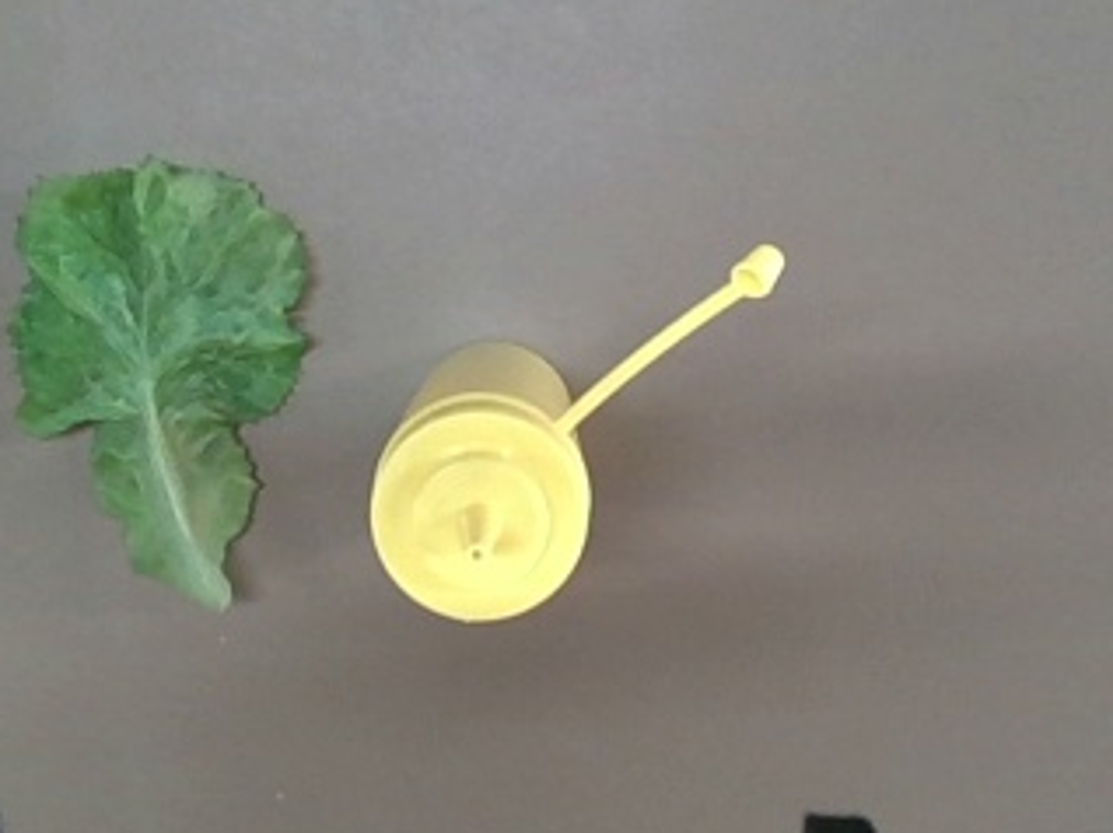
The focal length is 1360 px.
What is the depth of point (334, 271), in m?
0.537
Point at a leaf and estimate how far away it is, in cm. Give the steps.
Location: (159, 341)
Endpoints: (98, 495), (198, 171)
Apparent size = sqrt((198 - 98)^2 + (495 - 171)^2) = 339 px
True size ≈ 13.4 cm
Distance from the camera = focal length * true size / apparent size = 1360 * 13.4 / 339 = 53.8 cm
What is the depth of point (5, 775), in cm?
56.4
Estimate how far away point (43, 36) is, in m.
0.527
